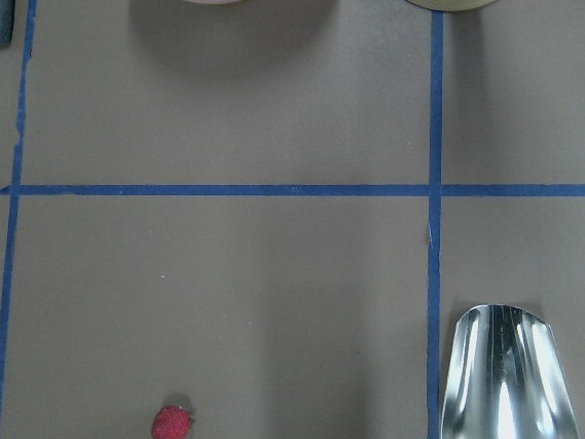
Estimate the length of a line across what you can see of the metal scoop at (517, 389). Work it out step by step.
Actual size ≈ 8.8 cm
Edges: (446, 389), (565, 389)
Size in the image = 565 − 446 = 119 px
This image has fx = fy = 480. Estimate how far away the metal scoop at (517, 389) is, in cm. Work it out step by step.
Distance = focal length × actual size ÷ size in the image = 480 × 8.8 ÷ 119 = 35.5 cm
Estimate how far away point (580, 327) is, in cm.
37.5
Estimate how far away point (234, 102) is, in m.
0.435
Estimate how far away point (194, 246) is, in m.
0.429
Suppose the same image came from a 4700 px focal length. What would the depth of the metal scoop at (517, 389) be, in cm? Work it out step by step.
Distance = focal length × actual size ÷ size in the image = 4700 × 8.8 ÷ 119 = 347.6 cm
